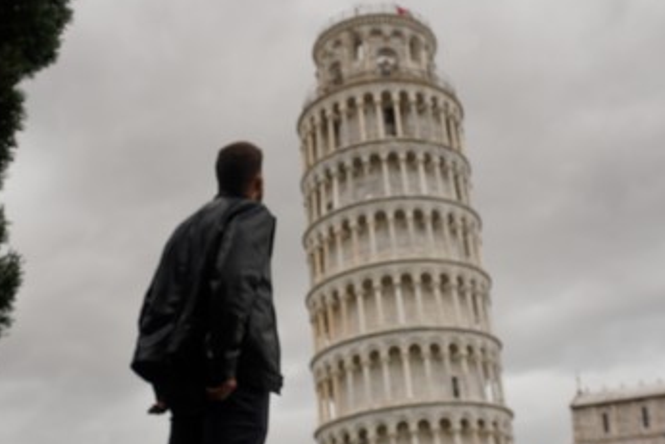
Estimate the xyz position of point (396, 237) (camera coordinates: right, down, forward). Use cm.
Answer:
(353, 83, 4561)

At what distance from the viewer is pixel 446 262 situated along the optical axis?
4490cm

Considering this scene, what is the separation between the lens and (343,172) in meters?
47.9

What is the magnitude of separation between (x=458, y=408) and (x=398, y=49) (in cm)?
2207

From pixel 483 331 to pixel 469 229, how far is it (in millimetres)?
5972

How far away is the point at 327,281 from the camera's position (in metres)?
46.8

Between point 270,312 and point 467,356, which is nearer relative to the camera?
point 270,312

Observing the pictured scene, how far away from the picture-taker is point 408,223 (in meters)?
45.6

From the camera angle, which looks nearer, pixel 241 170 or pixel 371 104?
pixel 241 170

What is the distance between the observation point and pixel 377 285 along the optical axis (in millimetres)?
44649

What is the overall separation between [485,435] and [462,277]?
825 cm

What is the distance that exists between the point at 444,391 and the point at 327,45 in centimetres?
2297

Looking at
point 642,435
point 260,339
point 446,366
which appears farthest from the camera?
point 642,435

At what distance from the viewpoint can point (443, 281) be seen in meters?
44.8

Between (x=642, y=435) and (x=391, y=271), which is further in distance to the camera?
(x=642, y=435)

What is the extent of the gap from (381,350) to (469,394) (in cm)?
498

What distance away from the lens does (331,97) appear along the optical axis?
4968 centimetres

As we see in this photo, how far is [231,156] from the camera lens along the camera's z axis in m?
4.42

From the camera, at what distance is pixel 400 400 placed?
42206 millimetres

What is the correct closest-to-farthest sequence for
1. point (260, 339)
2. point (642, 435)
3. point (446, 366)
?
point (260, 339)
point (446, 366)
point (642, 435)

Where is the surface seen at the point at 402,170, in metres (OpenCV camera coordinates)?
(3.95, -2.91, 46.78)

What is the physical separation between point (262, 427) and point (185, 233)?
102 cm

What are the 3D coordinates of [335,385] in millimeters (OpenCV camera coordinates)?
(183, 8736, 45280)
